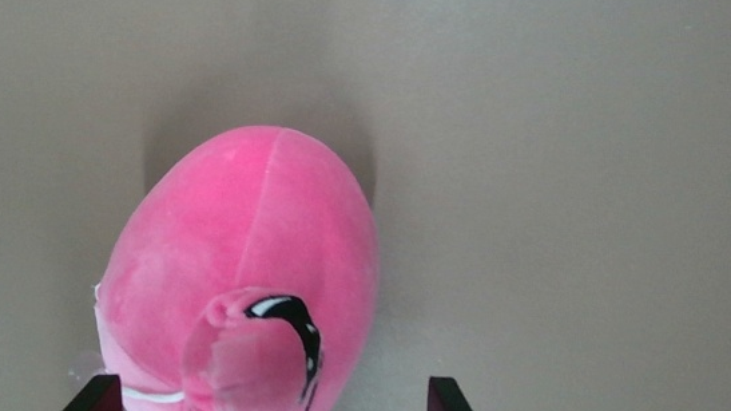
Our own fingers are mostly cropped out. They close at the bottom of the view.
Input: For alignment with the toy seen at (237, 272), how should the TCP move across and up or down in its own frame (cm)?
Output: left by 2.0 centimeters, up by 3.0 centimeters
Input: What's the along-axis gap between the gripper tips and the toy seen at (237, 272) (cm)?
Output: 6.2 centimeters
